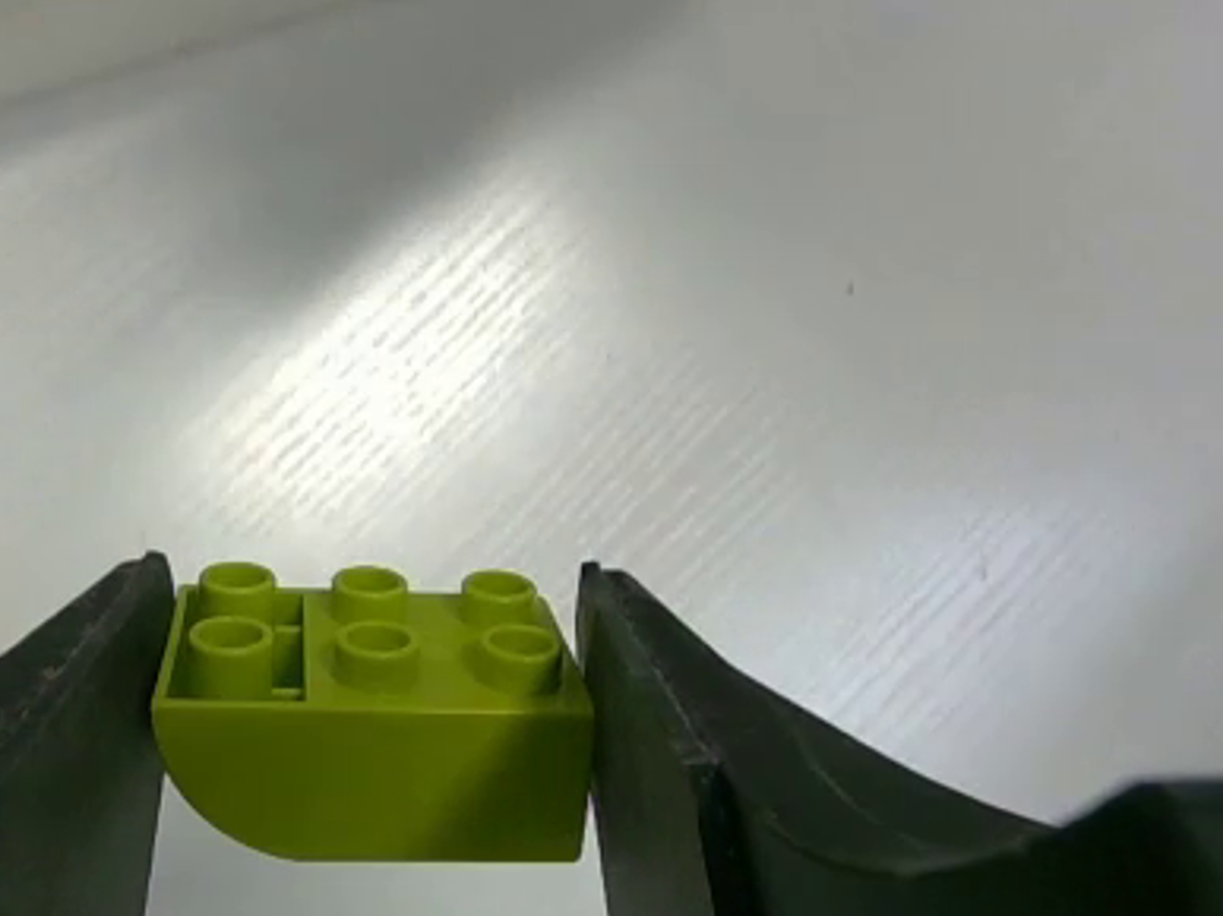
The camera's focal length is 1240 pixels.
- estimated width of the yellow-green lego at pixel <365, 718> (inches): 1.8
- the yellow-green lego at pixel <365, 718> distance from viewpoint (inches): 5.0
